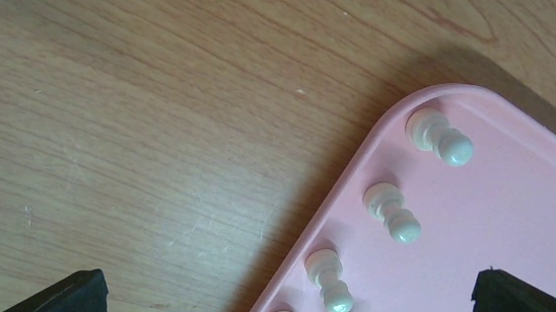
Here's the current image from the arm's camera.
### With 2.4in more along my pointing direction, would I still be short of the pink tray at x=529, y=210?
yep

### How far from the camera would you say the small cream pawn at x=324, y=266 is? Give it in inches.
Roughly 6.6in from the viewpoint.

### is the pink tray left of the jaws
nope

### I need to line up with the small cream pawn at x=324, y=266. How far sideways? Give it in inches.
Probably 0.6in right.

